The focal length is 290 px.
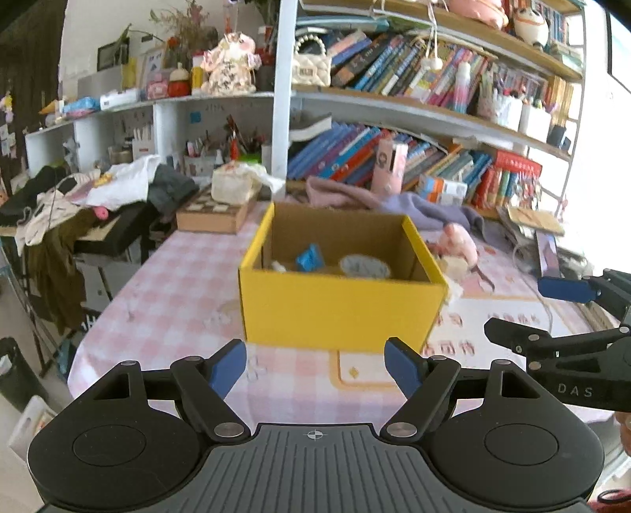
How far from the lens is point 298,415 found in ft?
0.987

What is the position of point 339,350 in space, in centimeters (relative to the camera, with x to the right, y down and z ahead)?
(2.9, 10.0, 37.0)

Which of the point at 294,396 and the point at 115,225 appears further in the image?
the point at 115,225

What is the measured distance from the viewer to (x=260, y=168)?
2.182 ft

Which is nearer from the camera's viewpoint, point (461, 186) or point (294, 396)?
point (294, 396)

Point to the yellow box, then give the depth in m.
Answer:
(339, 312), 0.331 m

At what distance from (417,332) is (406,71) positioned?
0.715 m

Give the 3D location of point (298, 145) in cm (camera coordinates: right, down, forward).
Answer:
(-5.3, -37.2, 80.6)

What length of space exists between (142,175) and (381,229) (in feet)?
2.017

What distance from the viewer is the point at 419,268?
40.0 cm

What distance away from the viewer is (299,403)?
1.012 feet

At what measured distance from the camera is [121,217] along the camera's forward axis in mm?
607

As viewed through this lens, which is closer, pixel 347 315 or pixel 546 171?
pixel 347 315

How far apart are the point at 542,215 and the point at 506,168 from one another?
210 mm

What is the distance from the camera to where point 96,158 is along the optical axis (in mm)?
867

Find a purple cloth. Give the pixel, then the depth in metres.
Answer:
(430, 211), 0.727 metres

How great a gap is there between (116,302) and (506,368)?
506 millimetres

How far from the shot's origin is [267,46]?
625 mm

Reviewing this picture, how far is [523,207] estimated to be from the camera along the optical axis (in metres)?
0.721
